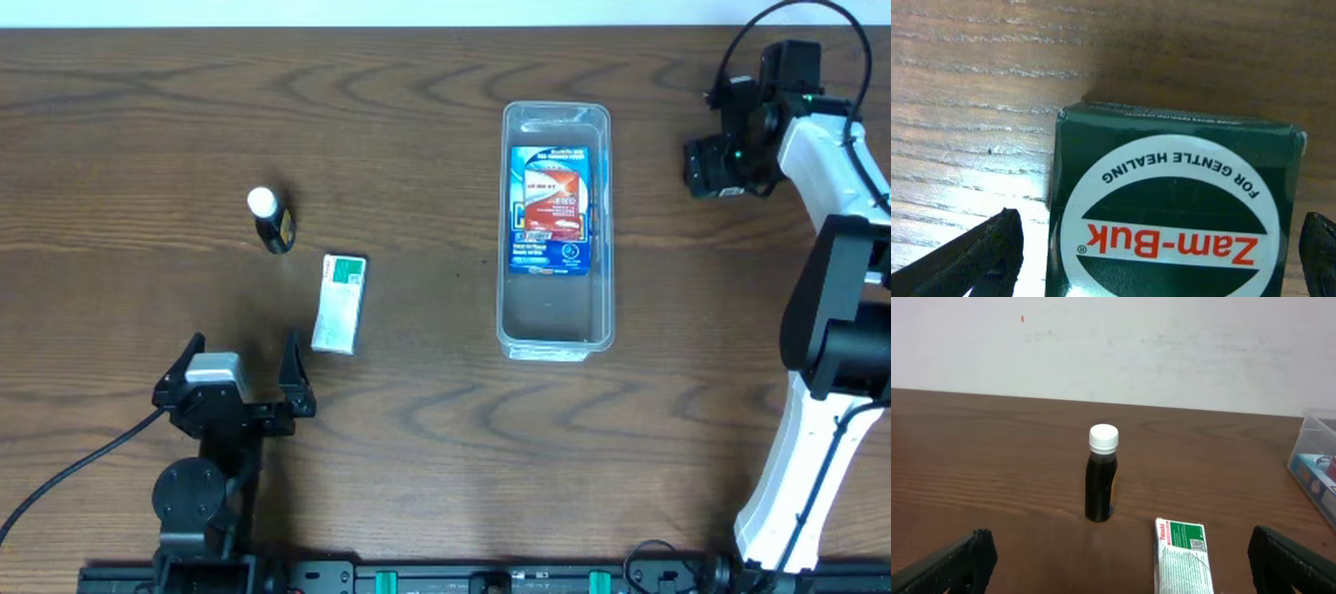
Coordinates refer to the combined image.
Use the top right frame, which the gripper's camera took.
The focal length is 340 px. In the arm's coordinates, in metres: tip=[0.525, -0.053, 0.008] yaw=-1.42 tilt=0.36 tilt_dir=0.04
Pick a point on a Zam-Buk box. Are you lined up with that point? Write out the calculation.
Zam-Buk box: at (1174, 210)
Going straight down, the gripper lands at: (1160, 238)
Error right in the image: about 0.003 m
Error up in the image: about 0.013 m
Image right, in the arm's axes = (cos(yaw), sin(yaw)) = (cos(-1.42), sin(-1.42)) = (0.150, -0.989)
Image up, in the arm's axes = (-sin(yaw), cos(yaw)) = (0.989, 0.150)
Move = error right * image right + error up * image up = 0.003 * (0.150, -0.989) + 0.013 * (0.989, 0.150) = (0.013, -0.001) m
Target = tip + move = (0.525, -0.053) + (0.013, -0.001) = (0.538, -0.054) m
Length of the move = sqrt(0.013^2 + (-0.001)^2) = 0.013 m
Lined up (within 0.02 m)? 0.013 < 0.02, so yes
